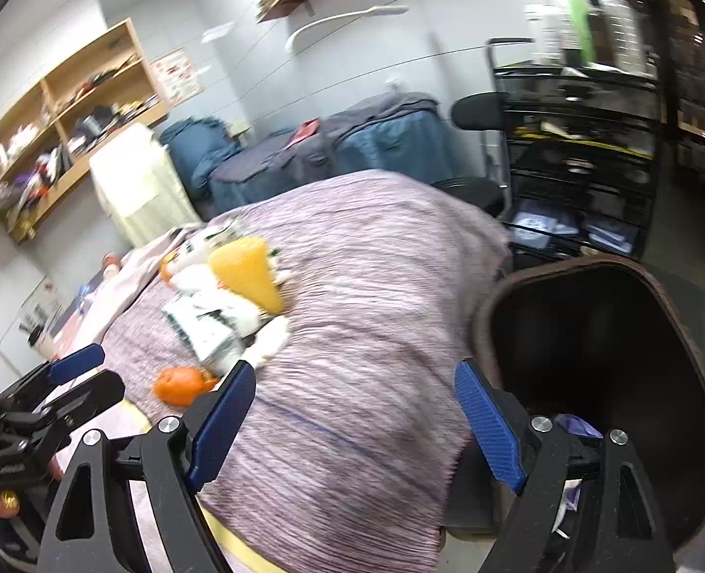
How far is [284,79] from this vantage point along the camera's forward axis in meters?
1.719

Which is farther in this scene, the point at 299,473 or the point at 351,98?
the point at 351,98

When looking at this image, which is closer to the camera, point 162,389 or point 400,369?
point 400,369

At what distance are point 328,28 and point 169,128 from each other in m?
1.762

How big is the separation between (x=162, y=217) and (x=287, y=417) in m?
1.641

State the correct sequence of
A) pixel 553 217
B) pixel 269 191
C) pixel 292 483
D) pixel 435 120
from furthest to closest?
pixel 269 191 → pixel 435 120 → pixel 553 217 → pixel 292 483

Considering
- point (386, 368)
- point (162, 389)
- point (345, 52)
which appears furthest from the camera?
point (345, 52)

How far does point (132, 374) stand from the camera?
11.39 inches

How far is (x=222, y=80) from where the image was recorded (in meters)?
2.256

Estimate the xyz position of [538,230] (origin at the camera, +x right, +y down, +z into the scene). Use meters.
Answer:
(0.409, -0.124, 0.562)

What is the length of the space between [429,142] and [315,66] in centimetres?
104.3

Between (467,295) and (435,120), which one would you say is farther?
(435,120)

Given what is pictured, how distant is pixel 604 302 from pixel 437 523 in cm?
27.1

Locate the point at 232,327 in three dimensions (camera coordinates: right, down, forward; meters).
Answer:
(-0.122, 0.042, 0.286)

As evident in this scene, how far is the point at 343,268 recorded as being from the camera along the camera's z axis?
0.852ft

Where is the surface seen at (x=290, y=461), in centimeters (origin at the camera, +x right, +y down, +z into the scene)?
(-3.5, 9.7, 14.4)

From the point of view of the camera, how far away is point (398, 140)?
34.66 inches

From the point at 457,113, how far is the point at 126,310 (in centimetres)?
113.7

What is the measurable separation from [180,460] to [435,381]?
0.561ft

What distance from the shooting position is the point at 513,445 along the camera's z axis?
63 millimetres

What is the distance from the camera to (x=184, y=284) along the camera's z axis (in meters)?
0.321

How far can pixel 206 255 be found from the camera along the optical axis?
38.5cm

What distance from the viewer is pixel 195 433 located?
0.070 m
